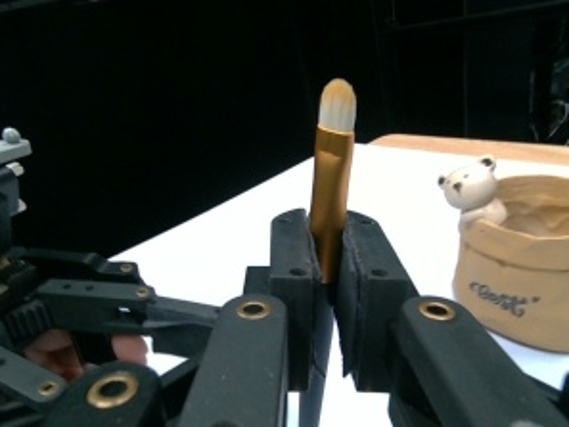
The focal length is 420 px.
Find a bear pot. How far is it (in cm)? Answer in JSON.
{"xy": [541, 270], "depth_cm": 20.4}
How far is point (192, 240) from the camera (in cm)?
47.9
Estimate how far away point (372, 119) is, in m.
1.51
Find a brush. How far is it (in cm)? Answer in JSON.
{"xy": [332, 180], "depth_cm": 9.4}
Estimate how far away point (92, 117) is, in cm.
102.1
